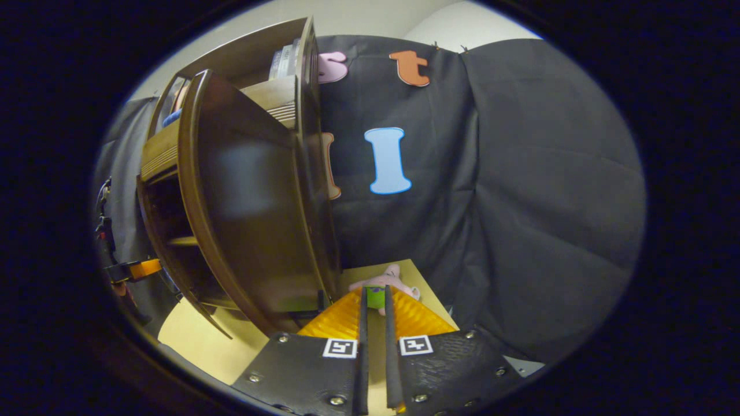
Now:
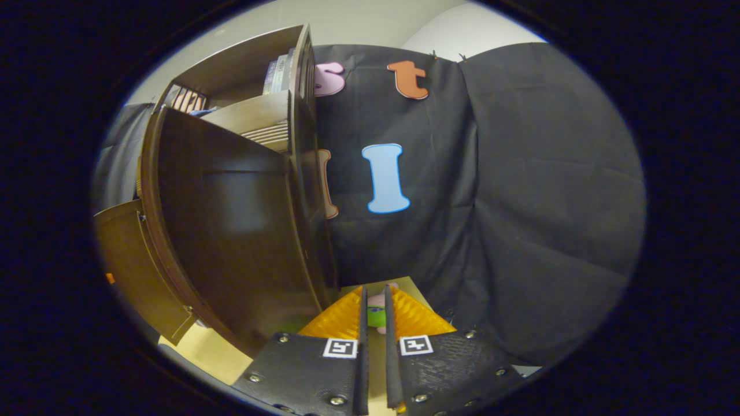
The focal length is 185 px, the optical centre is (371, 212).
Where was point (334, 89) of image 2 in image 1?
[337, 76]
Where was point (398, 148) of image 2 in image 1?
[399, 131]
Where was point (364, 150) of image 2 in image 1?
[367, 133]
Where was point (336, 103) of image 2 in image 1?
[338, 90]
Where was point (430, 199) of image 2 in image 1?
[432, 181]
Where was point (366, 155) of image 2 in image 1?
[368, 138]
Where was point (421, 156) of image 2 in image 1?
[423, 140]
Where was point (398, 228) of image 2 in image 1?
[400, 209]
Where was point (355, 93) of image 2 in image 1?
[358, 80]
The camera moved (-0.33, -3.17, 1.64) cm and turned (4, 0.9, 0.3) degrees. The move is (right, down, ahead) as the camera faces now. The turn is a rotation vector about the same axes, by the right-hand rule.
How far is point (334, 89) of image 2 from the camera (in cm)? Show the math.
Match in image 1: (337, 76)
Lens distortion: too large to triangulate
Depth by eye: about 56.9 cm
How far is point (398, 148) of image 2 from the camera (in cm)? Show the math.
Match in image 1: (399, 131)
Lens distortion: too large to triangulate
Depth by eye: about 67.4 cm
